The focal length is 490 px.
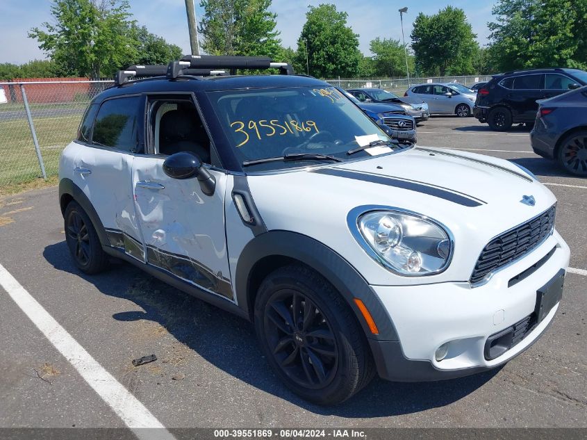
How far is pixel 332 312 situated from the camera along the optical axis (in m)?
2.37

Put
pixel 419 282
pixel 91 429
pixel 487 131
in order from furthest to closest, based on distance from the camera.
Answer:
pixel 487 131, pixel 91 429, pixel 419 282

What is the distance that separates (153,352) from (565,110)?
718 centimetres

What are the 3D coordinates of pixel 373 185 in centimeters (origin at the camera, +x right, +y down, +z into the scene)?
(42, -18, 258)

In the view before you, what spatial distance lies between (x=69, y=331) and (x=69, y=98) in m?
10.0

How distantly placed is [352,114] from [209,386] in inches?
86.5

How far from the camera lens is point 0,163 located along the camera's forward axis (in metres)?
12.7

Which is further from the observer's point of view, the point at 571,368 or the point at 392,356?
the point at 571,368

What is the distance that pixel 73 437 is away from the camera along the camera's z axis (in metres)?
2.54

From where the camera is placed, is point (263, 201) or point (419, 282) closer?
point (419, 282)

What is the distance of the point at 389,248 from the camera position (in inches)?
89.4

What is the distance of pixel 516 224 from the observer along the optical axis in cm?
244

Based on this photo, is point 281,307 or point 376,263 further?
point 281,307

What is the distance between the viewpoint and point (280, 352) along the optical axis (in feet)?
9.19

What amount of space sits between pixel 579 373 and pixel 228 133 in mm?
2485

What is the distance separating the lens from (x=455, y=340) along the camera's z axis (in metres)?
2.22

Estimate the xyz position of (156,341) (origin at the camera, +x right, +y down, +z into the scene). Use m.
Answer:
(-0.97, 0.86, 3.47)

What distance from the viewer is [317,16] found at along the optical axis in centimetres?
5731

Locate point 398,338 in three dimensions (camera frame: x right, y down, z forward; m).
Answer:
(0.47, 0.54, 2.22)

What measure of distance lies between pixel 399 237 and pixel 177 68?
7.21 ft

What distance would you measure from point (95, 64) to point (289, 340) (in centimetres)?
3810

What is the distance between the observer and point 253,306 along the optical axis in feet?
9.63

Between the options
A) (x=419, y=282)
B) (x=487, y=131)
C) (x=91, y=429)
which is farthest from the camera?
(x=487, y=131)
